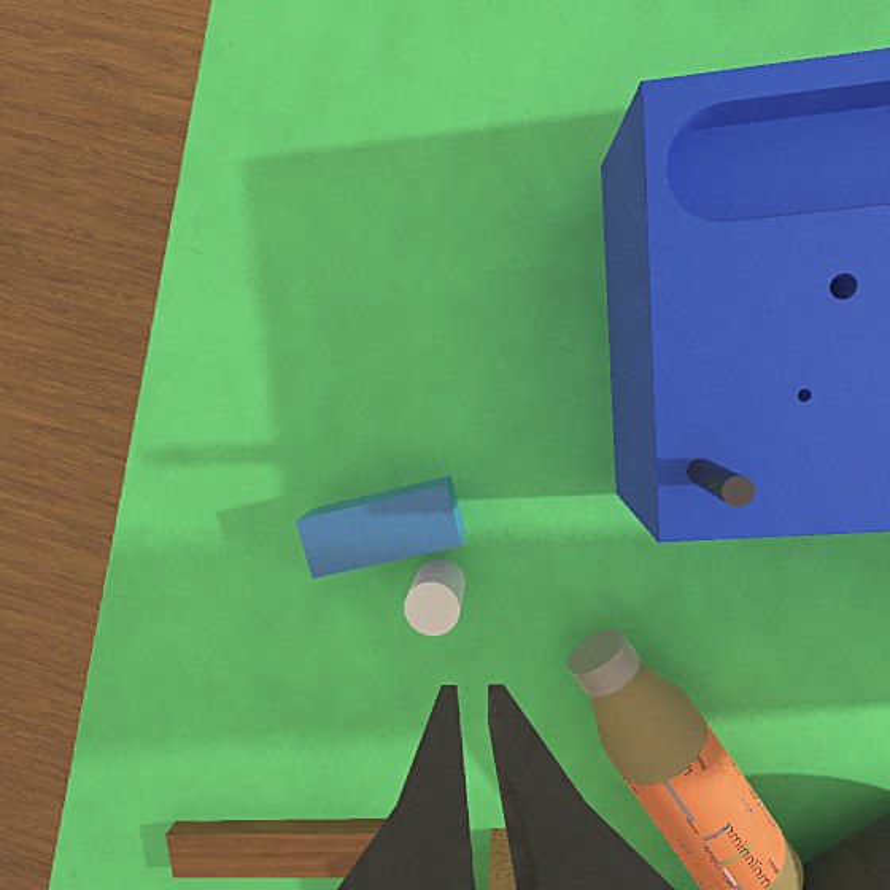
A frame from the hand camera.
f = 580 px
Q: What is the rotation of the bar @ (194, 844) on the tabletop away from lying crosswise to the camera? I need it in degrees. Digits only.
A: 6
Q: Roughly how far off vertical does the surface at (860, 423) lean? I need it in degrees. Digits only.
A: 90
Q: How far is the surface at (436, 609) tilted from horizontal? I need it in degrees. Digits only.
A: 0
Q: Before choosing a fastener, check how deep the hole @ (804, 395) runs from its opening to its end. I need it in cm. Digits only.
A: 0.6
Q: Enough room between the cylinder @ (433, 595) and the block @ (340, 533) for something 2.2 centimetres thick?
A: no
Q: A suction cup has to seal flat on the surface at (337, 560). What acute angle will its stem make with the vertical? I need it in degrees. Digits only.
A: 0
